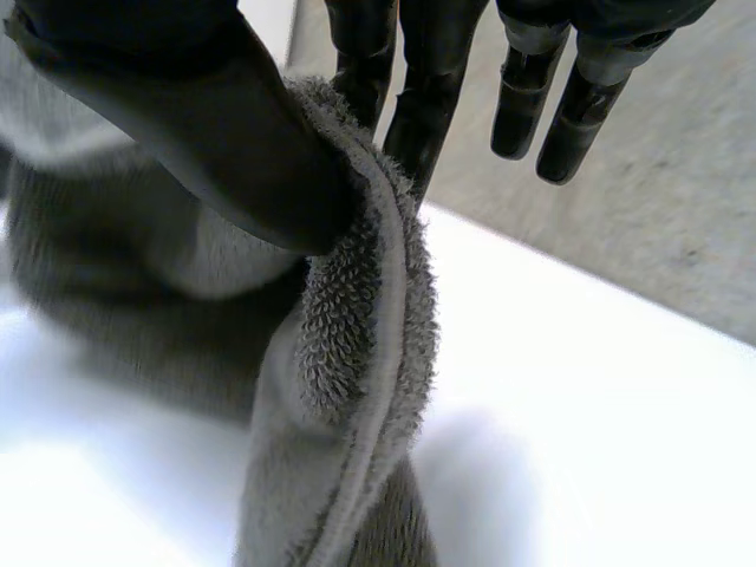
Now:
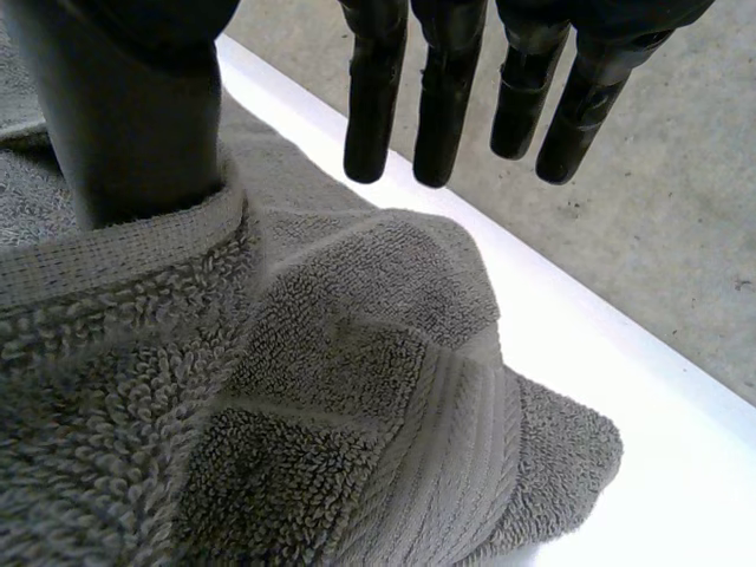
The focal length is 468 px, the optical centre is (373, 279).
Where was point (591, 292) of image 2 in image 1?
[729, 338]
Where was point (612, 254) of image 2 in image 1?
[744, 296]
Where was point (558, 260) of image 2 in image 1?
[684, 310]
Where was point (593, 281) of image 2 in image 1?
[729, 326]
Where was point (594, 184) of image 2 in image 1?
[706, 230]
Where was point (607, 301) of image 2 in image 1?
[752, 345]
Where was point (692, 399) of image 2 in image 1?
out of view
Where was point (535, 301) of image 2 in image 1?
[669, 364]
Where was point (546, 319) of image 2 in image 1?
[685, 382]
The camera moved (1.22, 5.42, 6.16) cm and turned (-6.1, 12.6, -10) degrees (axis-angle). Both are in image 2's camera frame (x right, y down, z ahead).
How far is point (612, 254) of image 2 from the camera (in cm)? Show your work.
In image 1: (744, 296)
Lens distortion: small
Corrected for the turn = (744, 296) rotated by (6.1, -12.6, 10) degrees = (595, 295)
Shift in y = 295 - 254 = 41 px
Pixels from centre = 295 - 279 = 16 px
Depth = (focal length × move down - pixels from centre × move ahead) / shift = (468 × 5.42 - 16 × 6.16) / 41 = (2536.56 - 98.56) / 41 = 2438 / 41 = 59.5 cm
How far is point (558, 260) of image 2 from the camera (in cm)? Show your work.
In image 1: (684, 310)
Lens distortion: small
Corrected for the turn = (684, 310) rotated by (6.1, -12.6, 10) degrees = (547, 299)
Shift in y = 299 - 260 = 39 px
Pixels from centre = 299 - 279 = 20 px
Depth = (focal length × move down - pixels from centre × move ahead) / shift = (468 × 5.42 - 20 × 6.16) / 39 = (2536.56 - 123.2) / 39 = 2413.36 / 39 = 61.9 cm
